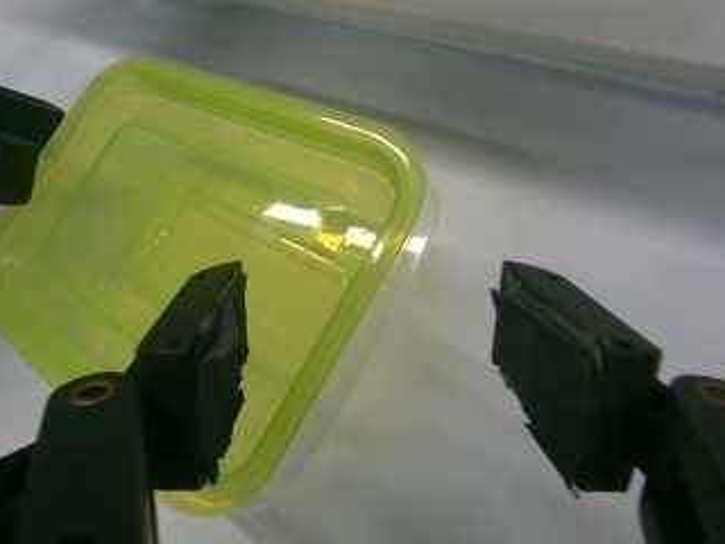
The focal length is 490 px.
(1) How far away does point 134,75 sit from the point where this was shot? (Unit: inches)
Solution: I'd say 7.1 inches.
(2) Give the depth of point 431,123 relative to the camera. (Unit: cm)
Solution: 19.1 centimetres from the camera.
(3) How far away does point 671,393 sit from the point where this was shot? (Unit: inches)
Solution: The depth is 2.7 inches.
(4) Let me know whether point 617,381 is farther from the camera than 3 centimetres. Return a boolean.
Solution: True
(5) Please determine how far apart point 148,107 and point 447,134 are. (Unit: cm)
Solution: Estimated: 11.3 centimetres.
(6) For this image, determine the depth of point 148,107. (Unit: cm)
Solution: Depth: 18.0 centimetres.
